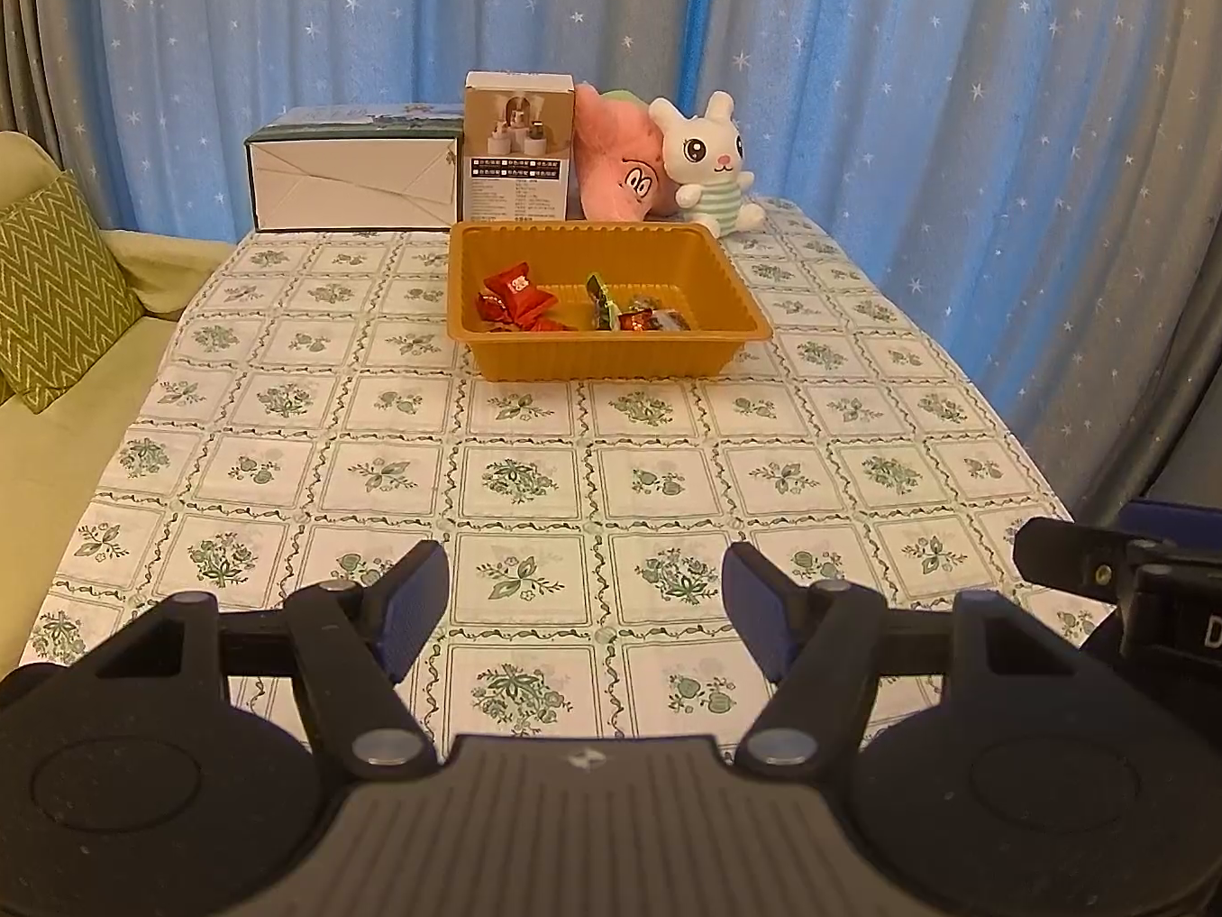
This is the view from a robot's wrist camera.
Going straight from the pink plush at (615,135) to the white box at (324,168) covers 36.2 cm.
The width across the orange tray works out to 27.2 cm.
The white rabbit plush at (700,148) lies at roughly 78.2 cm from the camera.
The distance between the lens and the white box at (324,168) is 74.5 cm.
